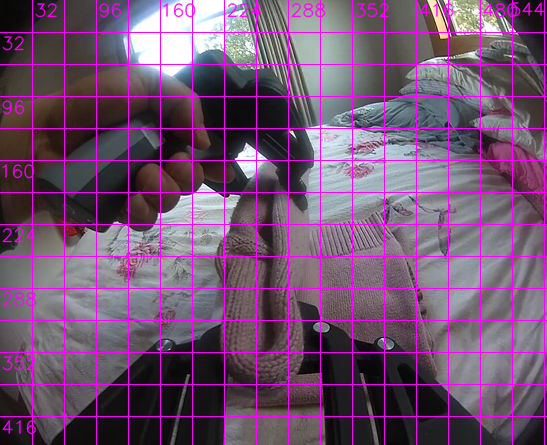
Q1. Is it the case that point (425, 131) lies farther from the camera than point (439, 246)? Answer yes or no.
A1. Yes.

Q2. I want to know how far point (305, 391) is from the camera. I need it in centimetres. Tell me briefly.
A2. Roughly 17.0 centimeters from the viewpoint.

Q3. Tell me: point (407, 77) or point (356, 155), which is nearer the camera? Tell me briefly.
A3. Point (356, 155), I think.

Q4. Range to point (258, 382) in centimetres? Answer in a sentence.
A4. It's 6.0 centimeters away.

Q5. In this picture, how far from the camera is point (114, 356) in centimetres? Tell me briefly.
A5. Maybe 20.9 centimeters.

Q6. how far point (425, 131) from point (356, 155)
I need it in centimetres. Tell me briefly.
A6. ~35.7 centimeters

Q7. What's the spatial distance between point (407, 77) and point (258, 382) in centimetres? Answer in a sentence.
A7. My estimate is 135.6 centimeters.

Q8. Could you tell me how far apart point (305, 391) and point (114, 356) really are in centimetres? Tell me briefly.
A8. approx 28.2 centimeters

